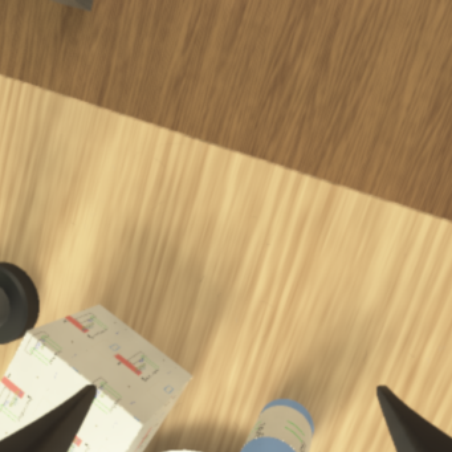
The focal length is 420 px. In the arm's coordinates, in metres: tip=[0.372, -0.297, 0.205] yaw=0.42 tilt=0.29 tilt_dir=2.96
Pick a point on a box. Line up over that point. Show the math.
Box: pixel (73, 365)
Where the gripper would land: (312, 283)
Error right in the image: about -0.183 m
Error up in the image: about -0.061 m
Image right, in the arm's axes = (cos(yaw), sin(yaw)) = (cos(0.42), sin(0.42)) = (0.913, 0.408)
Image up, in the arm's axes = (-sin(yaw), cos(yaw)) = (-0.408, 0.913)
Move = error right * image right + error up * image up = -0.183 * (0.913, 0.408) + (-0.061) * (-0.408, 0.913) = (-0.142, -0.130) m
Target = tip + move = (0.372, -0.297) + (-0.142, -0.130) = (0.230, -0.427) m
Distance to move = sqrt((-0.142)^2 + (-0.130)^2) = 0.193 m
Already lined up (within 0.02 m)? 0.193 >= 0.02, so no
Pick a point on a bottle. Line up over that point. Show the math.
Bottle: pixel (276, 444)
Where the gripper would land: (312, 283)
Error right in the image: about -0.016 m
Error up in the image: about -0.116 m
Image right, in the arm's axes = (cos(yaw), sin(yaw)) = (cos(0.42), sin(0.42)) = (0.913, 0.408)
Image up, in the arm's axes = (-sin(yaw), cos(yaw)) = (-0.408, 0.913)
Move = error right * image right + error up * image up = -0.016 * (0.913, 0.408) + (-0.116) * (-0.408, 0.913) = (0.033, -0.112) m
Target = tip + move = (0.372, -0.297) + (0.033, -0.112) = (0.405, -0.409) m
Distance to move = sqrt(0.033^2 + (-0.112)^2) = 0.117 m
Already lined up (within 0.02 m)? 0.117 >= 0.02, so no
